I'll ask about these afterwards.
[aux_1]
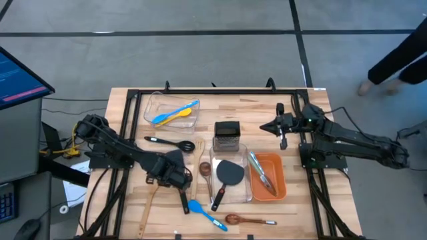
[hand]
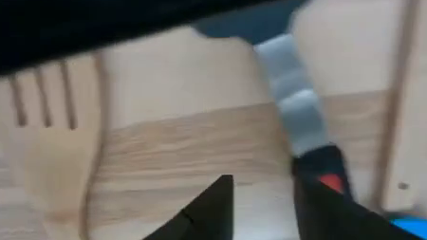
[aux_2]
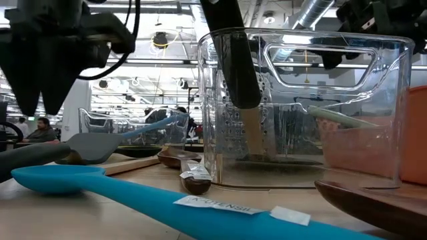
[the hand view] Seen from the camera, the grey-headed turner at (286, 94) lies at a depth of 13.5cm.
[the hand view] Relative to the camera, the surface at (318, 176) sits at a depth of 13.7cm.
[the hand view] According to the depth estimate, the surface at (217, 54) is 14.7cm from the camera.
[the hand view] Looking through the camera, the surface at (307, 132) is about 13.6cm away.
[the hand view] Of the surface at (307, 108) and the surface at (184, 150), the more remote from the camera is the surface at (184, 150).
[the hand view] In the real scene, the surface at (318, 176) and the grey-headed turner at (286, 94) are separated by 4.1cm, point to point.
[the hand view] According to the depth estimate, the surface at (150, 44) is 14.6cm from the camera.
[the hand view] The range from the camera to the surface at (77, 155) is 16.3cm.
